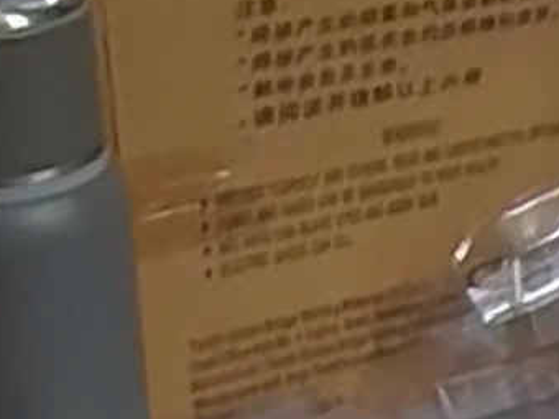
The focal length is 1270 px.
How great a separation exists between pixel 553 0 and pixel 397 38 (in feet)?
0.258

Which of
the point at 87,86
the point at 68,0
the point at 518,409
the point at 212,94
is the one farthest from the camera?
the point at 518,409

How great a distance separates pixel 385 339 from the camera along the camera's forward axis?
0.622 meters

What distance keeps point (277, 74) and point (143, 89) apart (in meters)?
0.059

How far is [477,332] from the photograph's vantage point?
611 millimetres

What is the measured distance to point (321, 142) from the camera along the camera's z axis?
1.874 ft

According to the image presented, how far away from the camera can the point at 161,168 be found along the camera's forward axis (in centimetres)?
54.9

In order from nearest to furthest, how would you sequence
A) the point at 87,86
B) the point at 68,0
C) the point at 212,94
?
the point at 68,0
the point at 87,86
the point at 212,94

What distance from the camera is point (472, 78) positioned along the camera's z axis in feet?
1.922

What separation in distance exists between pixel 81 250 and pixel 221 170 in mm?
153

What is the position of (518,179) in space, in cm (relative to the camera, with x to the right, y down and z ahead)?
(11.7, -1.4, 62.2)

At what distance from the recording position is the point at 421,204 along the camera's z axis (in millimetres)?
602

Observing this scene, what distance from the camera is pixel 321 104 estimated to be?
56.3cm

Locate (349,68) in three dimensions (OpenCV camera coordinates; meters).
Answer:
(0.031, -0.061, 0.559)

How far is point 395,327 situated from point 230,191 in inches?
4.76

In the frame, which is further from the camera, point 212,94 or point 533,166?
point 533,166

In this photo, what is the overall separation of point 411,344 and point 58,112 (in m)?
0.243

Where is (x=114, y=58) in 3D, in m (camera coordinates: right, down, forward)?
(-0.065, -0.059, 0.509)

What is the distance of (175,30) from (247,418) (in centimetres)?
19.4

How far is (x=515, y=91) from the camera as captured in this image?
59.8 centimetres

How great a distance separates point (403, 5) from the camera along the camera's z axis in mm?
556

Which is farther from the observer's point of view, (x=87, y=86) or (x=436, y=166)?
(x=436, y=166)

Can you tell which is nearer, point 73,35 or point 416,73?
point 73,35
